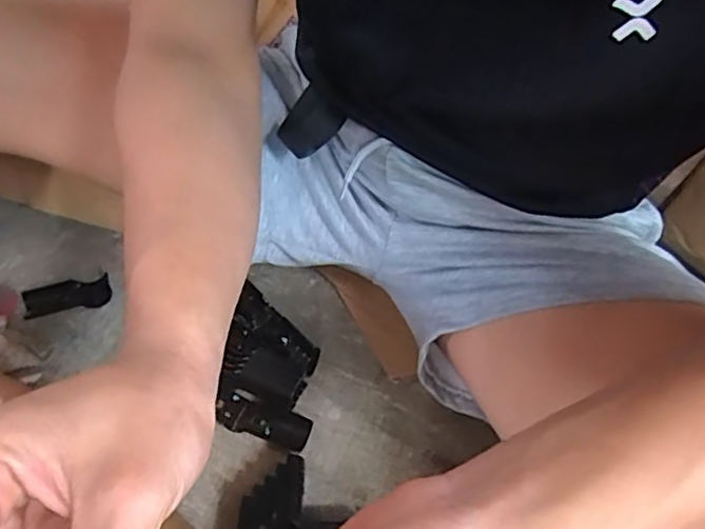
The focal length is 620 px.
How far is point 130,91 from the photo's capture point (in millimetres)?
359

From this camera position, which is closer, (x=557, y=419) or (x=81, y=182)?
(x=557, y=419)

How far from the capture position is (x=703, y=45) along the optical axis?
9.83 inches

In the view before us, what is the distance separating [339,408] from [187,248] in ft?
1.01

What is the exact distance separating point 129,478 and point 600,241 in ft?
1.17

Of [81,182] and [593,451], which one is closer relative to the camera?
[593,451]

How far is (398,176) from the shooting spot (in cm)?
45.9

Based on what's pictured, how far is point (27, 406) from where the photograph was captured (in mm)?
202

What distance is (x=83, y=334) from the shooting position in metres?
0.60

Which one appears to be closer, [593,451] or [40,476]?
[40,476]

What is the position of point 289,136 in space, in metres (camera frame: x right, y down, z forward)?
(-0.050, -0.102, 0.492)

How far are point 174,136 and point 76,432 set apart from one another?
0.575 ft

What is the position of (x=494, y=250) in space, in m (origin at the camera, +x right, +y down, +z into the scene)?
(0.106, -0.011, 0.463)

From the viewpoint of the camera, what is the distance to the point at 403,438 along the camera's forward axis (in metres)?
0.55

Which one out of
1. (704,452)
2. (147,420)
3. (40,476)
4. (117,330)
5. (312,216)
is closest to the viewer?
(40,476)

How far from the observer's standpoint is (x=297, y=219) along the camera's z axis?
545 mm

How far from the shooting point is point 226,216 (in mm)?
324

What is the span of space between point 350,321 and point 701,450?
0.41m

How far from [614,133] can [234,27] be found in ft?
0.73

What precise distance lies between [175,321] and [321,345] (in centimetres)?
35.4

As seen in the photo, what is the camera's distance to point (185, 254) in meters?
0.29

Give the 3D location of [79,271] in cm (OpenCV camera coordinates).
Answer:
(-28.8, 0.7, 65.3)

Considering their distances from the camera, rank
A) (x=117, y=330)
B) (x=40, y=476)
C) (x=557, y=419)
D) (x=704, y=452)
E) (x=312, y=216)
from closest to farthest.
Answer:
(x=40, y=476), (x=704, y=452), (x=557, y=419), (x=312, y=216), (x=117, y=330)
